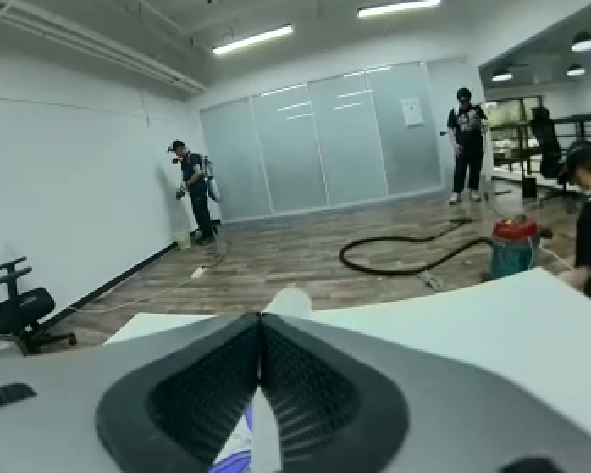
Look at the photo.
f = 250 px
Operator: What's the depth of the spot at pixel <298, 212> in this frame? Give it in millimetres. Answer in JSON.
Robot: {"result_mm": 4714}
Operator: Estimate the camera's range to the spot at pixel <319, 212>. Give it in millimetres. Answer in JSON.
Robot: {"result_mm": 4469}
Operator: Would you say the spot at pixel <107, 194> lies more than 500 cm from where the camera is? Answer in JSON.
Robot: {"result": false}
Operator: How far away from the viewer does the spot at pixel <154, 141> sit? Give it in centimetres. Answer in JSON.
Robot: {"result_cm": 333.6}
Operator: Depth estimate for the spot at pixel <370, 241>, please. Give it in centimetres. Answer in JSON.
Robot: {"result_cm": 274.4}
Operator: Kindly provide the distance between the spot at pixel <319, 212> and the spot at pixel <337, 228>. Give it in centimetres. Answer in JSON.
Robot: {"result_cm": 110.1}
